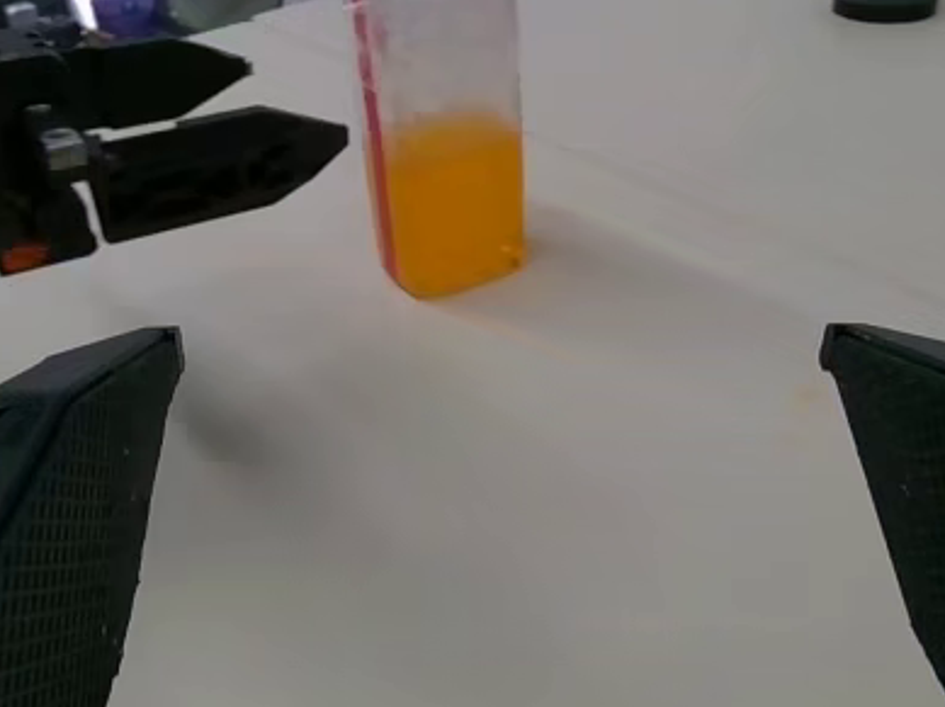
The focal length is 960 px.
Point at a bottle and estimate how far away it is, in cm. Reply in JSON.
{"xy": [433, 6], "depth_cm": 31.2}
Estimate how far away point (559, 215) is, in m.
0.42
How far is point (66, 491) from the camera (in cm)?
7.3
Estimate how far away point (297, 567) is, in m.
0.26
